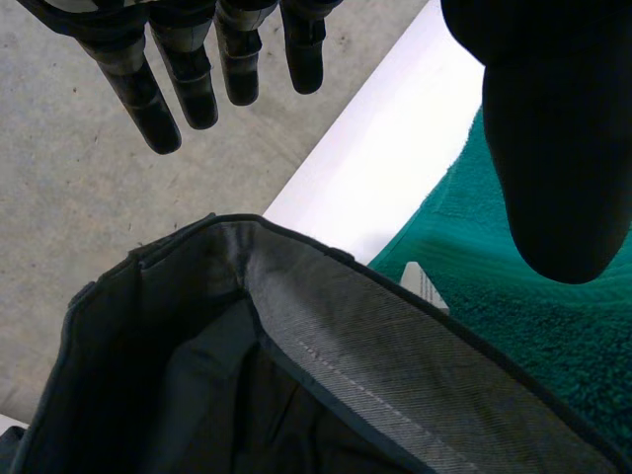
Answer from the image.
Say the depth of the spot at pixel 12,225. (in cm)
52.6
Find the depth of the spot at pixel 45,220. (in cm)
54.0
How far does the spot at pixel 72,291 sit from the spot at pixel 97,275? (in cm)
4.1
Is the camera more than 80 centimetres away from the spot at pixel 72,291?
no
